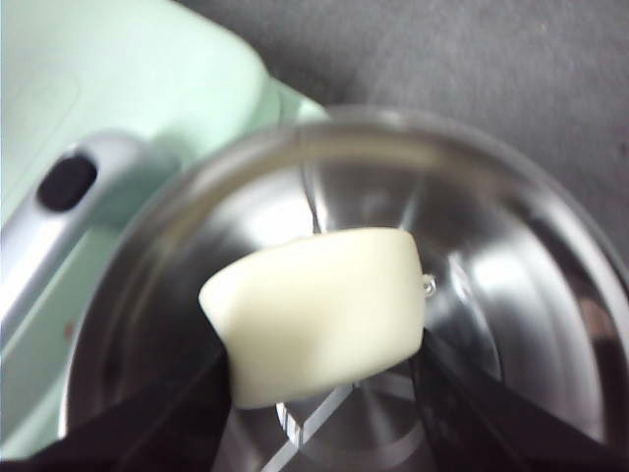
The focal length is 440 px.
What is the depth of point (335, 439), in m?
0.16
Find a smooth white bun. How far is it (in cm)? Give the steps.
Pixel: (319, 310)
Edges: (223, 341), (421, 283)
Size in pixels = √((421 - 223)² + (341 - 283)²) = 206 px
True size ≈ 5.0 cm
Distance = focal length × true size / size in pixels = 440 × 5.0 / 206 = 10.7 cm
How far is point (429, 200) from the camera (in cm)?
13.3
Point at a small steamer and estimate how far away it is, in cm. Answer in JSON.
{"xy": [393, 147], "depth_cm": 12.7}
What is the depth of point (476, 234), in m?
0.13
